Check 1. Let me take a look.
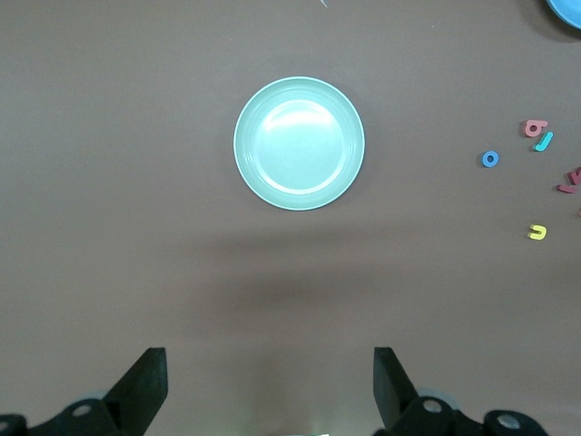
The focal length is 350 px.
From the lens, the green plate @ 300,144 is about 551 mm away.
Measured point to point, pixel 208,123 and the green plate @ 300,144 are 148 mm apart.
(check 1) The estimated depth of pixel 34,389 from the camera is 647 mm.
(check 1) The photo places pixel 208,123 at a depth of 552 mm.
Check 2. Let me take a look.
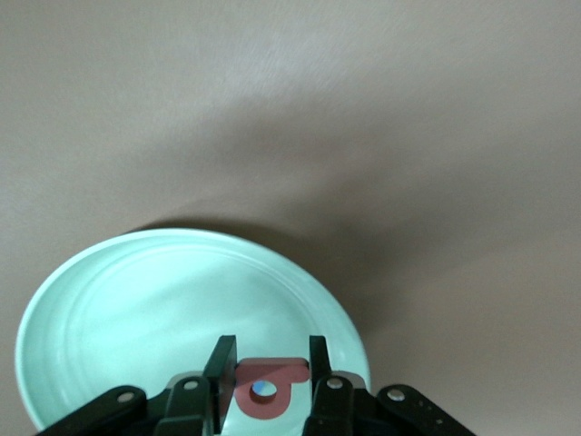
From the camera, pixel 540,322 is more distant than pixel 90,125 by 36 mm.
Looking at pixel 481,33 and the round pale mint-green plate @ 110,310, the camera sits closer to pixel 481,33.
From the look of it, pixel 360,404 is 112 mm from the camera.
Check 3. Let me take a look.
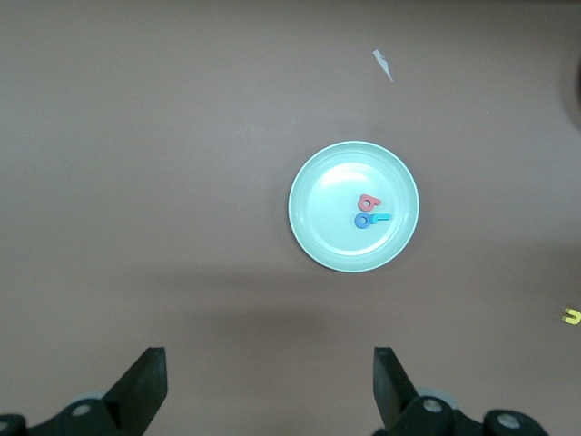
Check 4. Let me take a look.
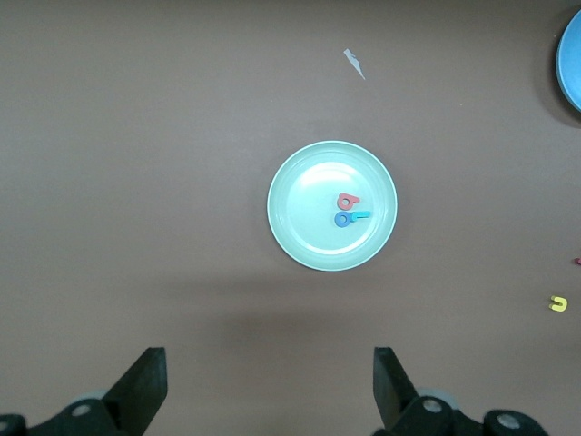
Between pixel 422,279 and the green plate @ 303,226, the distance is 215 mm.
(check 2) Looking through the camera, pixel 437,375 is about 229 mm away.
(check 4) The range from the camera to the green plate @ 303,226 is 554 mm.
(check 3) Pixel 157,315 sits 556 mm from the camera.
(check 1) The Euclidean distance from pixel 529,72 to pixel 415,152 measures 207 mm.
